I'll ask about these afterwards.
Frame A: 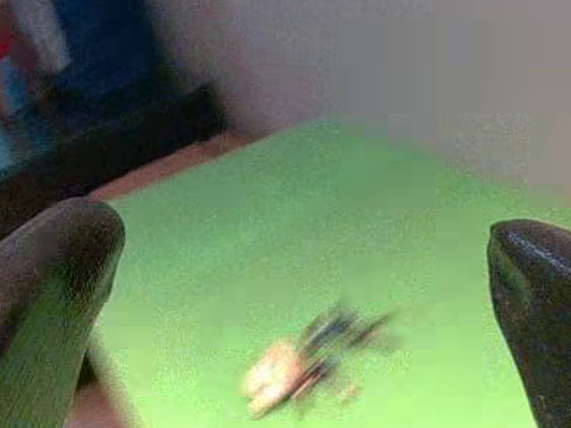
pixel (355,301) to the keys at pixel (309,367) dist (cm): 8.4
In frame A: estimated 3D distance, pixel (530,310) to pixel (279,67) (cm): 88.6
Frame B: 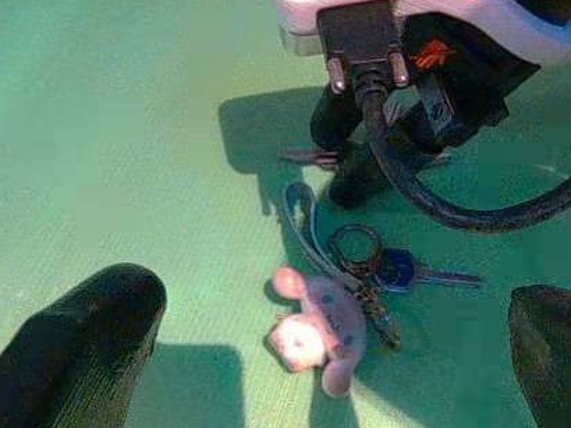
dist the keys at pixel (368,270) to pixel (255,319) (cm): 5.1
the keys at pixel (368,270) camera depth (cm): 23.5
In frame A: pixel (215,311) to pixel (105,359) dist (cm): 10.9
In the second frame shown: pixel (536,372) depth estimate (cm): 9.3
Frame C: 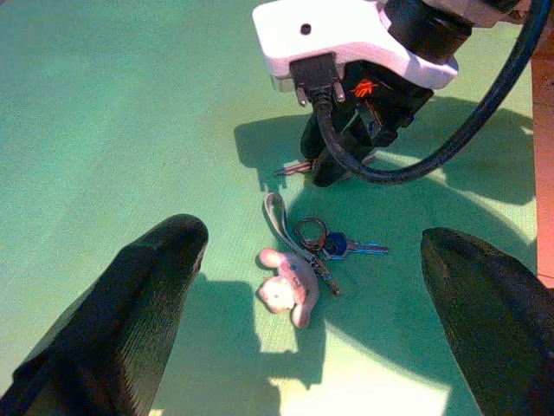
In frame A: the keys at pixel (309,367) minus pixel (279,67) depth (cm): -45.8
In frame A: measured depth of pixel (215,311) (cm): 56.8
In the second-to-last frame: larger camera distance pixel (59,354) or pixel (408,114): pixel (408,114)
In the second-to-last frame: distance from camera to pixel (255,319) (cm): 23.1
